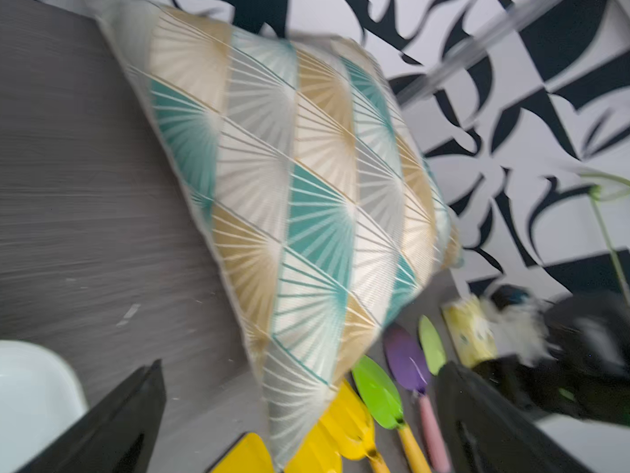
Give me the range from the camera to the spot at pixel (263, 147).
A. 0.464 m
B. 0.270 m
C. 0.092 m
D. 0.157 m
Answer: B.
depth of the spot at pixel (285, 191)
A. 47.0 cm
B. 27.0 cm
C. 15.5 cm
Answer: B.
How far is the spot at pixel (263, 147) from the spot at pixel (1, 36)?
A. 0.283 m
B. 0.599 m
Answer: A.
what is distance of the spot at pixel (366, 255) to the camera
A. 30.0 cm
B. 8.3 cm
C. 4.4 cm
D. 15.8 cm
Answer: A.
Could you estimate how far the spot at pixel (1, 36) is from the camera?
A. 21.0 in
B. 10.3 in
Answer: B.
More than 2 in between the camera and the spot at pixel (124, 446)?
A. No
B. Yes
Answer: B.
